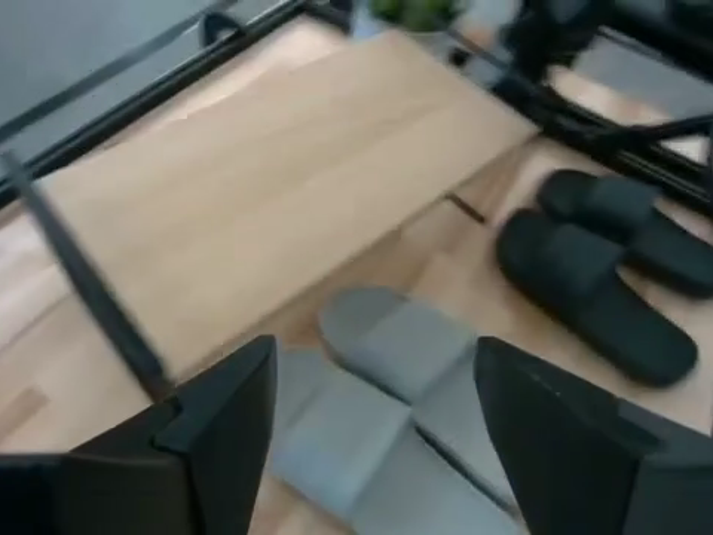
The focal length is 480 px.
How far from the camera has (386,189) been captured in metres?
0.404

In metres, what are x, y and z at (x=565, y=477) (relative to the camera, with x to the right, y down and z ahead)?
(0.032, 0.032, 0.074)

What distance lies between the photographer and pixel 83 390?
414mm

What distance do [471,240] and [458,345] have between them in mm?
144

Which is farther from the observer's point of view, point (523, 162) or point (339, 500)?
point (523, 162)

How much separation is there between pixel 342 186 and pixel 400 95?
0.132m

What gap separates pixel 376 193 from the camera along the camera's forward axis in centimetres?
40.0

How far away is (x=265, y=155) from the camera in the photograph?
403 mm

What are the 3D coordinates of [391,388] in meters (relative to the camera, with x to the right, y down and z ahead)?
(0.032, 0.113, 0.450)

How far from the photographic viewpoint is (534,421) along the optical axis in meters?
0.082

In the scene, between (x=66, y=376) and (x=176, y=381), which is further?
(x=66, y=376)

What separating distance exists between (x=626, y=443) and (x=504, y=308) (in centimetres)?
48.0

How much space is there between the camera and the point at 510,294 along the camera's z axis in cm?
53.5

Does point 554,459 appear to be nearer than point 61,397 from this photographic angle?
Yes

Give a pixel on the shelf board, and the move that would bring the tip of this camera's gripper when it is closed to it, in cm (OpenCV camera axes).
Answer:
[256,193], offset (-8.5, -7.9, 27.0)

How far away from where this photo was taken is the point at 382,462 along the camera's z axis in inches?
16.50

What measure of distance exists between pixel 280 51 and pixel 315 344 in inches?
18.26

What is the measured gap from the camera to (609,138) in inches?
25.84
